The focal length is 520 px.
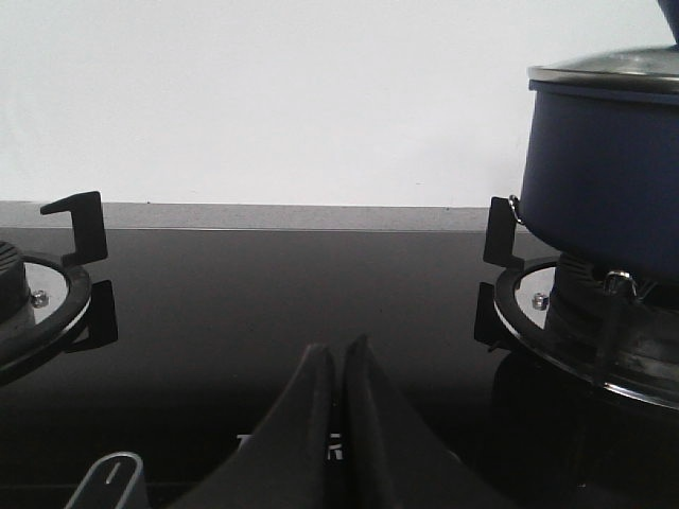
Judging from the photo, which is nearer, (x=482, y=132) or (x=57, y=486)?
(x=57, y=486)

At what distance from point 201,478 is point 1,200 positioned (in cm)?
46.6

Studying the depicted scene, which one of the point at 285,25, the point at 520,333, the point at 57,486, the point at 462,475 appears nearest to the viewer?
the point at 462,475

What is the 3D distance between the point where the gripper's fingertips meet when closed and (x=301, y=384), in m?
0.026

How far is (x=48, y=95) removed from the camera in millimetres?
514

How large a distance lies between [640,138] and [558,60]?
33.7 cm

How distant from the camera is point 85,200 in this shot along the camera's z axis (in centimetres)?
35.8

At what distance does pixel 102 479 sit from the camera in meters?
0.158

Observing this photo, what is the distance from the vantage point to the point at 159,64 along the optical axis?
1.669 ft

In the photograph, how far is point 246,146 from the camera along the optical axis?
54.1 cm

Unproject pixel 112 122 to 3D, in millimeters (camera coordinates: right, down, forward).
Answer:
(-227, -111, 526)

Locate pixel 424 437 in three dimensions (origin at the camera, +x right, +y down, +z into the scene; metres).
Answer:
(0.013, 0.030, 0.078)

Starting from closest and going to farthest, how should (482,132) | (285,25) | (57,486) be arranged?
(57,486)
(285,25)
(482,132)

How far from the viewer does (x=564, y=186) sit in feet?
0.877

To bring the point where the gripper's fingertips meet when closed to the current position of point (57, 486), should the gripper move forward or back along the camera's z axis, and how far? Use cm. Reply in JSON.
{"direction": "forward", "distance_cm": 9.2}

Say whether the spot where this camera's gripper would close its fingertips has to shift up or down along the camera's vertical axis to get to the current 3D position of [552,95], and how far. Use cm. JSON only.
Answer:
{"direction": "up", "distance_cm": 10.3}

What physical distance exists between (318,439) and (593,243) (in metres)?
0.221

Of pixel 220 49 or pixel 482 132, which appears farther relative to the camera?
pixel 482 132

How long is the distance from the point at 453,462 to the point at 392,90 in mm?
490

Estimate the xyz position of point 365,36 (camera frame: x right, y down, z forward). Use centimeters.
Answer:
(2.5, -19.2, 51.1)

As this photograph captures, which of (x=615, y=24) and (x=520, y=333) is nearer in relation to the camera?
(x=520, y=333)

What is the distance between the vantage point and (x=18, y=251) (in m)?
0.329

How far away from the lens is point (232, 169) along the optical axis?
549 millimetres

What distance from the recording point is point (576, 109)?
25.2 centimetres

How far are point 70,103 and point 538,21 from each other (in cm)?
46.4

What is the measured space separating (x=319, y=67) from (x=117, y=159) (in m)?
0.227

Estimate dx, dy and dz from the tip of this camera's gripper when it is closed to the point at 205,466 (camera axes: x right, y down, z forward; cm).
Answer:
(-5.6, 6.4, 10.3)
